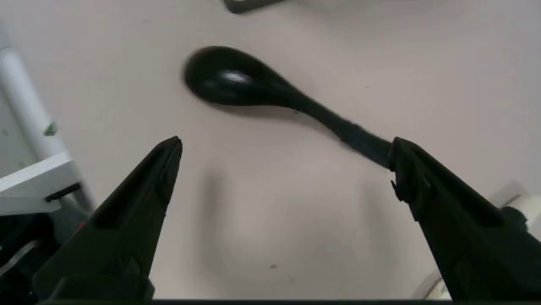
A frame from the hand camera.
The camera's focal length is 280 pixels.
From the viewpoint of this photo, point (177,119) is 184 mm away.
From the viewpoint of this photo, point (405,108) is 231 mm away.
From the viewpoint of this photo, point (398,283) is 203 mm away.
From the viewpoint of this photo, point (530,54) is 282 mm away.
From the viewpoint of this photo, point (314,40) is 220 mm away.
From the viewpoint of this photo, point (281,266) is 184 mm away.
